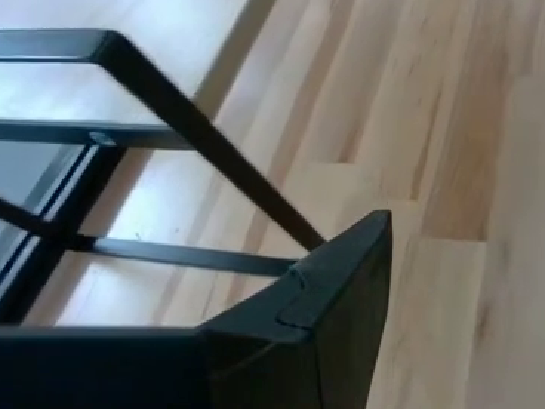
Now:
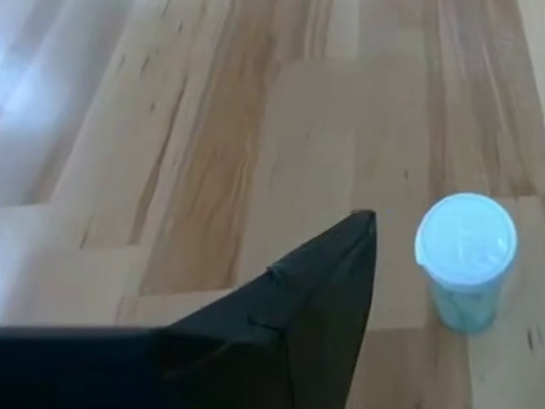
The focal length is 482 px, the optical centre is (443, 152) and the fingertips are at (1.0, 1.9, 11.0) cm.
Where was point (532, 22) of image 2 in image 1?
out of view
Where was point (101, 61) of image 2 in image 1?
[380, 63]
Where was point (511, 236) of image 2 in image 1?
out of view
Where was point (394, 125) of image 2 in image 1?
out of view
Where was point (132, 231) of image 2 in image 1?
[411, 191]
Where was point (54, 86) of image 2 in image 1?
[349, 80]
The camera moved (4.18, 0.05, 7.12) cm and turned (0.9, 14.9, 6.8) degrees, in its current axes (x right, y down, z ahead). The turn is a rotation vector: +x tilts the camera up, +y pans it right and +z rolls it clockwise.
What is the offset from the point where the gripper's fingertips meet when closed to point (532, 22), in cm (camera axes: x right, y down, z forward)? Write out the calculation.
Same point in image 1: out of view, so can't triangulate
Estimated depth ≈ 25.5 cm
Right of the camera = (x − centre x) × depth / focal length = (532 − 443) × 25.5 / 482 = 4.7 cm
Down from the camera = (y − centre y) × depth / focal length = (22 − 152) × 25.5 / 482 = -6.9 cm
From the fingertips = (right, down, depth) − fingertips = (4.7, -6.9, 25.5) − (1.0, 1.9, 11.0) = (3.7, -8.8, 14.5) cm
If I closed now, would that point be between the fingertips? no
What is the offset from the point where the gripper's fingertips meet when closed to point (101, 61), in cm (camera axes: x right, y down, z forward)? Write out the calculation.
Same point in image 1: (380, 63)
Lens distortion: small
Without the rotation = (380, 63) rotated by (-0.9, -14.9, -6.8) degrees = (235, 81)
Parallax in x = 235 − 101 = 134 px
Pixels from centre = 235 − 443 = -208 px
Depth = (focal length × move right − pixels from centre × move ahead) / parallax = (482 × 4.18 − (-208) × 7.12) / 134 = (2014.76 − (-1480.96)) / 134 = 3495.72 / 134 = 26.1 cm
Right of the camera ≈ -18.8 cm
Down from the camera ≈ -5.0 cm
From the fingertips = (right, down, depth) − fingertips = (-18.8, -5.0, 26.1) − (1.0, 1.9, 11.0) = (-19.8, -6.9, 15.1) cm
If I closed now, would that point be between the fingertips? no
